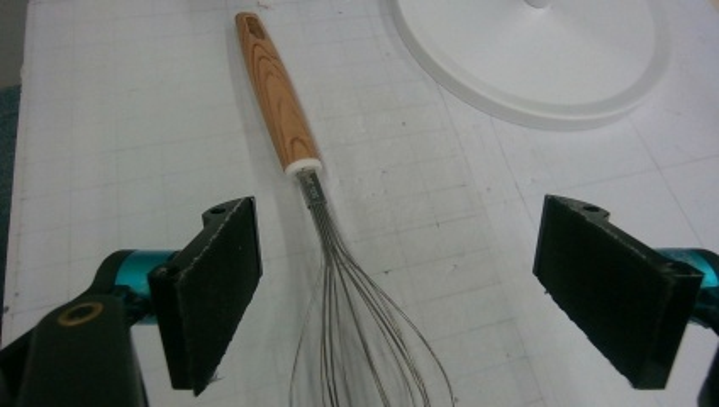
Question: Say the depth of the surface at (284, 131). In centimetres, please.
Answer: 19.1cm

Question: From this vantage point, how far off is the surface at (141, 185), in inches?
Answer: 7.6in

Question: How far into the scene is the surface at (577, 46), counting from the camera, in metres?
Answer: 0.254m

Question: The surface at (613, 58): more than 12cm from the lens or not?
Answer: Yep

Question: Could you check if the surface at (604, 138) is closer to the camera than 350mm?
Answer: Yep

